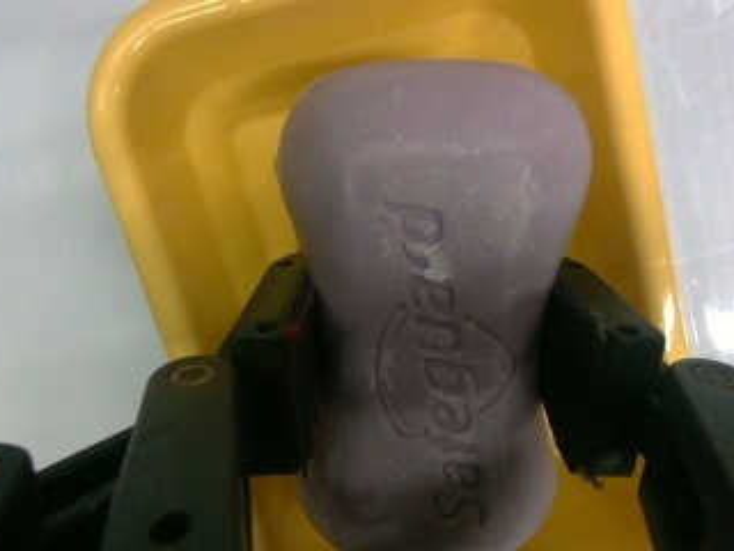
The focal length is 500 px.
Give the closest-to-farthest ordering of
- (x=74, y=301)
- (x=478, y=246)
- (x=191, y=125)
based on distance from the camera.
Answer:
(x=478, y=246), (x=191, y=125), (x=74, y=301)

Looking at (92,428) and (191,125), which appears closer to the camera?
(191,125)

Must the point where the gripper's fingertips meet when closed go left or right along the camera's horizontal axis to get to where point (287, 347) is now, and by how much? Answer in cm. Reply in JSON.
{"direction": "left", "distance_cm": 2.3}

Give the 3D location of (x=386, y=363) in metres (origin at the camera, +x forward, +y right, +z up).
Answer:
(0.071, 0.003, -0.013)

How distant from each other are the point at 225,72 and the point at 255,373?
0.058 m

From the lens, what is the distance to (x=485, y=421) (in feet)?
0.234

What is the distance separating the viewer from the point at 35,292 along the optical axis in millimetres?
125

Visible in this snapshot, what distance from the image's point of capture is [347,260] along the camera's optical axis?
68 mm

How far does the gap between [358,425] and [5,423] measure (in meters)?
0.111

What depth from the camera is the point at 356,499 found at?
0.076 meters

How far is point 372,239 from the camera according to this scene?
2.61 inches

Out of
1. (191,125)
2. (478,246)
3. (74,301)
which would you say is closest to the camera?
(478,246)

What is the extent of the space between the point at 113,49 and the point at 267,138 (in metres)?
0.034

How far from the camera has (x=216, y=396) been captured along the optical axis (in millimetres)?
64

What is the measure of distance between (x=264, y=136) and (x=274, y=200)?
1.4cm

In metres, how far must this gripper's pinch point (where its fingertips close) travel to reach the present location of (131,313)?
0.072

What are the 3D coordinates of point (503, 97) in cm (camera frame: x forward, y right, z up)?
(6.8, 1.9, 2.4)

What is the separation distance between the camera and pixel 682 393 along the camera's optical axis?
6.3 cm

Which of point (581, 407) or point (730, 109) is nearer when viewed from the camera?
point (581, 407)

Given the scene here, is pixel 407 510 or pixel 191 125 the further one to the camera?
pixel 191 125

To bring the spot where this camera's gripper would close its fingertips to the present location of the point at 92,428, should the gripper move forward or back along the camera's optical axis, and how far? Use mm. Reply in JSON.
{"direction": "forward", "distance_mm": 19}

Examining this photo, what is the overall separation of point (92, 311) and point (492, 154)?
108 millimetres

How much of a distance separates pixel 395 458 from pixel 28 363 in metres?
0.107

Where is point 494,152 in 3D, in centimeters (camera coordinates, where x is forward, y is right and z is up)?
(6.4, 1.6, 1.6)

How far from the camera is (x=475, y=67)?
0.072 m

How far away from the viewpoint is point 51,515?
0.062m

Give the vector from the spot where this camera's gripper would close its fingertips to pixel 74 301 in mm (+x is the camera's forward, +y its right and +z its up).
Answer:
(12, -85, 1)
